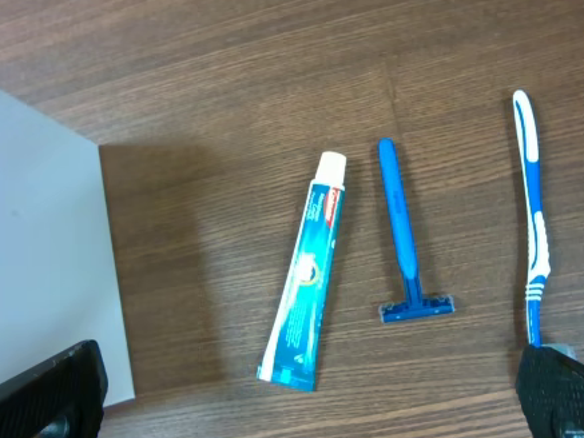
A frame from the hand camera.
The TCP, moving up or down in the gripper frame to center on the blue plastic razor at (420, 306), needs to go 84 mm down.
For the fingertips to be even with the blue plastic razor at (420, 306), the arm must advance 130 mm.
